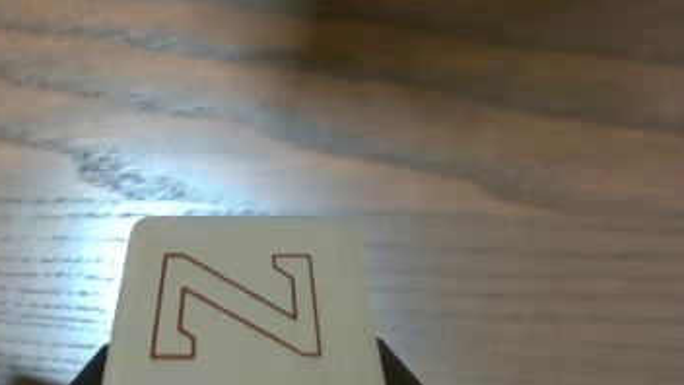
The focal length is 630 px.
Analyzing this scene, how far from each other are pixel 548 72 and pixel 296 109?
2.07 inches

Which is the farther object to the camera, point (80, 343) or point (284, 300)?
point (80, 343)

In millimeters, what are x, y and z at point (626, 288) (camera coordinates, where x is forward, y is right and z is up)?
(155, 63, -21)

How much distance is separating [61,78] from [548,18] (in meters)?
0.105

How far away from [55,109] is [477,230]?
0.329ft

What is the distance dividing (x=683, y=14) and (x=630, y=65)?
13mm

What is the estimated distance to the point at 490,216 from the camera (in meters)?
0.148

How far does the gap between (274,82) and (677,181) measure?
8.8 cm

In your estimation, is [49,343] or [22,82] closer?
[22,82]

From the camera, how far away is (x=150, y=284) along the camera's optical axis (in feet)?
0.248

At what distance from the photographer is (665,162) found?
14.5cm

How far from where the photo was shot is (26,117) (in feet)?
0.450

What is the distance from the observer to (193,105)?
5.42 inches

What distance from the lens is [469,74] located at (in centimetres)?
13.8

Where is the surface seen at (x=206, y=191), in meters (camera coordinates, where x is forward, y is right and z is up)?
(0.145, -0.032, 0.000)

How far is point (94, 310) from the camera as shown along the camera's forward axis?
0.509ft

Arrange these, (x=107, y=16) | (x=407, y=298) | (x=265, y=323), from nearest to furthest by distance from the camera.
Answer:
(x=265, y=323) → (x=107, y=16) → (x=407, y=298)

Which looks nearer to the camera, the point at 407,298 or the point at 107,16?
the point at 107,16

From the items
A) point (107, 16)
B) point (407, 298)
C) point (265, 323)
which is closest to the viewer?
point (265, 323)

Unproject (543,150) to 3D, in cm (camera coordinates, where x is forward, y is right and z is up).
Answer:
(14.4, 4.2, 0.9)

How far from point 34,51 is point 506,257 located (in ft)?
0.384

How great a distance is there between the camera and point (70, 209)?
146 mm

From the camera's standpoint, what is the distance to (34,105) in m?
0.136
